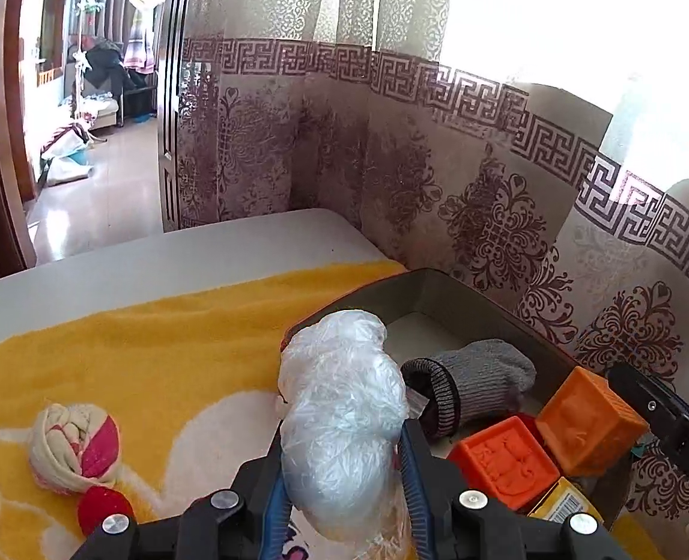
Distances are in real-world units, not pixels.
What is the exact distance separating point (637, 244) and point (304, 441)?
276mm

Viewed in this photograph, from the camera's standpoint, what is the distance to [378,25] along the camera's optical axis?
0.322 metres

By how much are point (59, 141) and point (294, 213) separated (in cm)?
284.7

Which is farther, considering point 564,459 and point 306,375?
point 564,459

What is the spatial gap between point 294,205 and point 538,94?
0.380 meters

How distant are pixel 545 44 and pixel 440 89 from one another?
0.120m

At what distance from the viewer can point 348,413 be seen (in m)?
0.100

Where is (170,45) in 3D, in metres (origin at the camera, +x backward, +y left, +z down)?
(-0.967, 0.576, -0.816)

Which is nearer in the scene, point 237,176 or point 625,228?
point 625,228

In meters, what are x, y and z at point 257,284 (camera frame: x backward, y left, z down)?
(-0.370, 0.089, 0.004)

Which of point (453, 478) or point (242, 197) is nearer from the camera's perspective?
point (453, 478)

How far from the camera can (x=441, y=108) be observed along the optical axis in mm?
331

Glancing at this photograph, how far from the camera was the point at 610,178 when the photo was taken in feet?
0.653

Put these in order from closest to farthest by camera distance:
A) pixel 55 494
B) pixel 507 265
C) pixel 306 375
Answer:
1. pixel 306 375
2. pixel 55 494
3. pixel 507 265

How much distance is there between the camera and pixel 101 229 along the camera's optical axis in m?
1.741

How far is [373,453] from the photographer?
3.71 inches

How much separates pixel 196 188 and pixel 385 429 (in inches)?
29.84

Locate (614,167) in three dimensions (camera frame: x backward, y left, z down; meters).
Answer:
(-0.194, -0.180, -0.084)

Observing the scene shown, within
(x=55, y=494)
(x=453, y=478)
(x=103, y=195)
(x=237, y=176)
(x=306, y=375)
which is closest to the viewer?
(x=453, y=478)

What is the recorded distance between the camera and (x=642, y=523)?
0.190 meters

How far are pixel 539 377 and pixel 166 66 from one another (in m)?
1.388

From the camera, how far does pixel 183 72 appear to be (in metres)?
0.600

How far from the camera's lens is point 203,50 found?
0.566 meters
